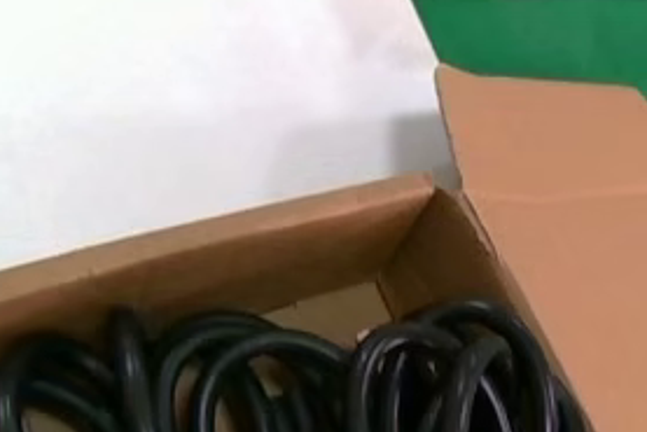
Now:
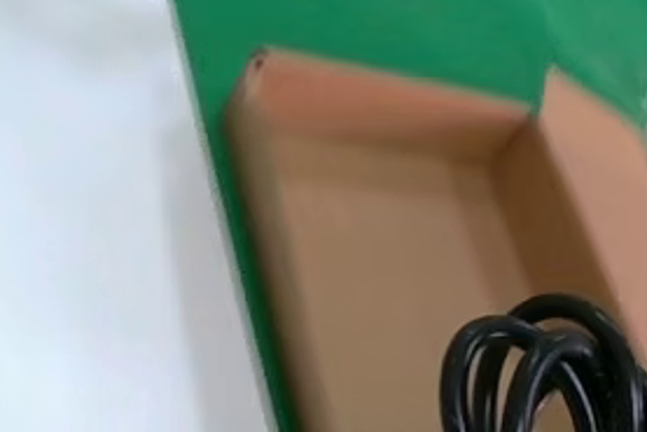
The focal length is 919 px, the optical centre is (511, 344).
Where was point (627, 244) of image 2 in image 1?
out of view
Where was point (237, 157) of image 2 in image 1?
out of view
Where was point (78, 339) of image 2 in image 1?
out of view
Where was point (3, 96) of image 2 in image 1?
out of view
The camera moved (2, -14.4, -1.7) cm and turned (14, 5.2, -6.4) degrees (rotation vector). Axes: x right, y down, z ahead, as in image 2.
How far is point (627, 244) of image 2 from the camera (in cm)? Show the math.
Same point in image 1: out of view, so can't triangulate
Depth ≈ 56.2 cm
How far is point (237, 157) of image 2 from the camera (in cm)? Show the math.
Same point in image 1: out of view, so can't triangulate
Depth ≈ 44.8 cm
